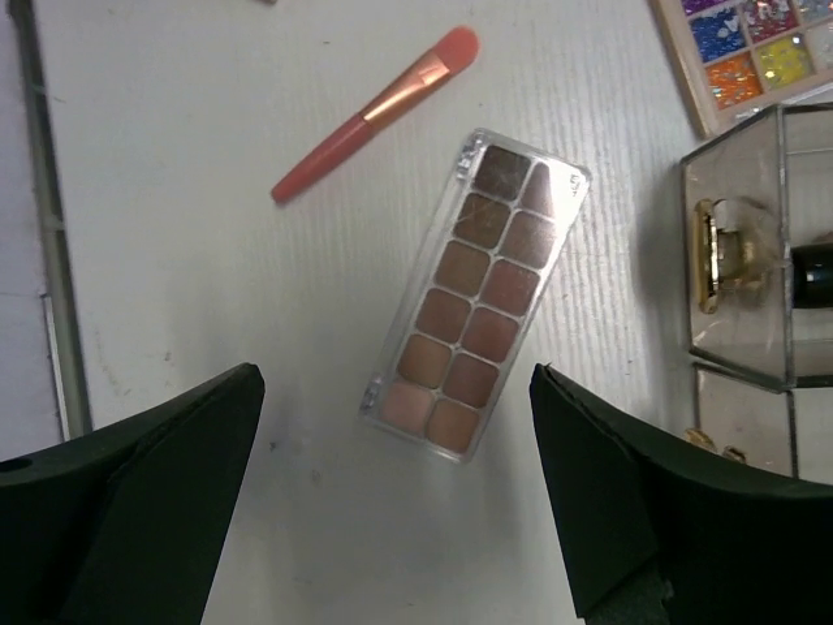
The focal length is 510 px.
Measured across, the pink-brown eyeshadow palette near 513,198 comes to 53 mm.
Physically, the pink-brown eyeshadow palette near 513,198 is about 131 mm in length.
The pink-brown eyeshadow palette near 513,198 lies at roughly 207 mm from the camera.
